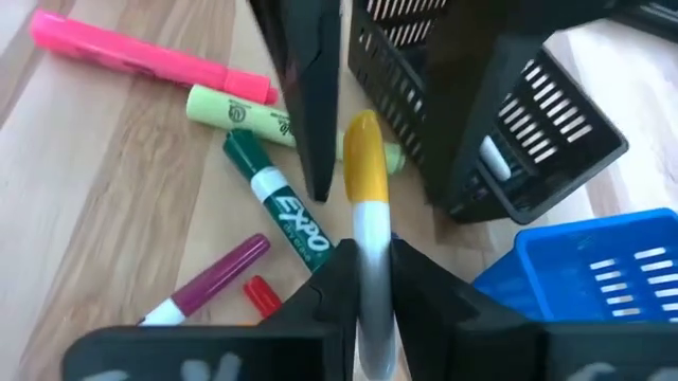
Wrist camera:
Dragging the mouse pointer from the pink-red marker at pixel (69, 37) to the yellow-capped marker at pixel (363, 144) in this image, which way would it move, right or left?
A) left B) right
B)
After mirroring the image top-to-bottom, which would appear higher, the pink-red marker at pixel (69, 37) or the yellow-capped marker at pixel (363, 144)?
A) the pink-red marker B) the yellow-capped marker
B)
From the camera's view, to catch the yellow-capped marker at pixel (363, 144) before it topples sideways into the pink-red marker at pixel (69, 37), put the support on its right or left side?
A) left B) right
A)
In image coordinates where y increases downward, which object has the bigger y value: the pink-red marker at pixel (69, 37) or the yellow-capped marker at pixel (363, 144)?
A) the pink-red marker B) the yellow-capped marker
B)
